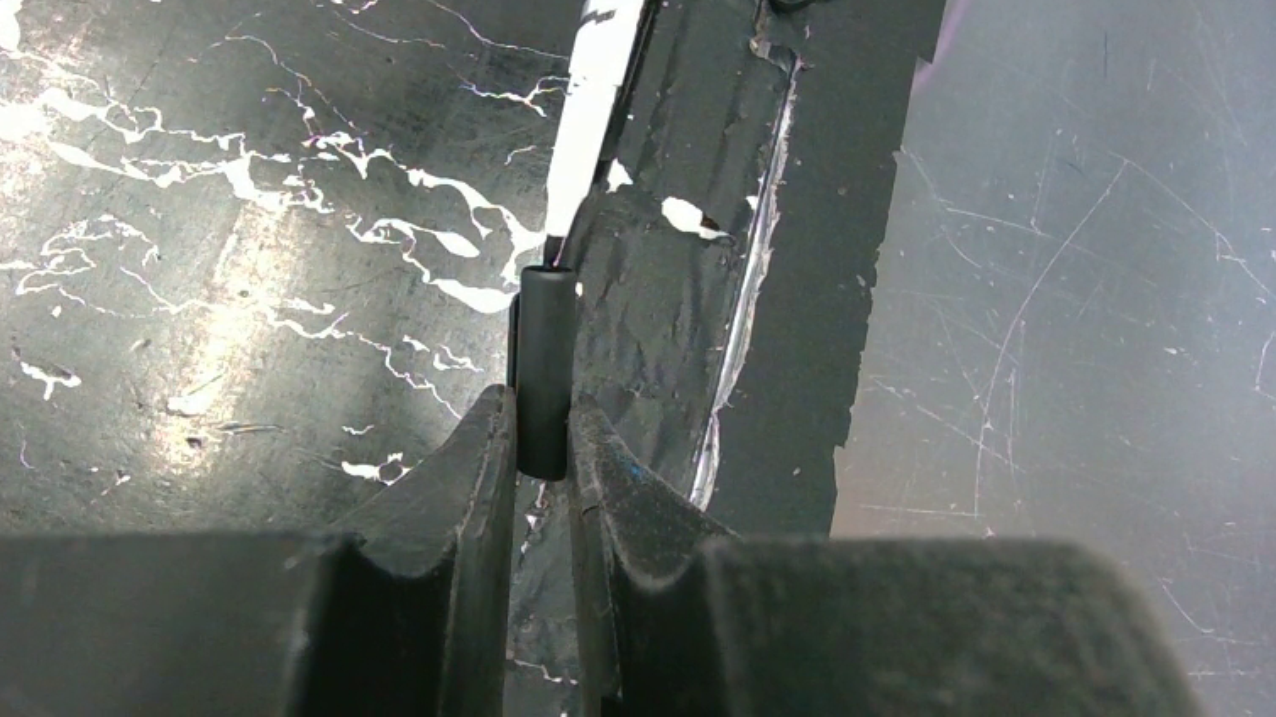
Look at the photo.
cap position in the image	(542, 371)
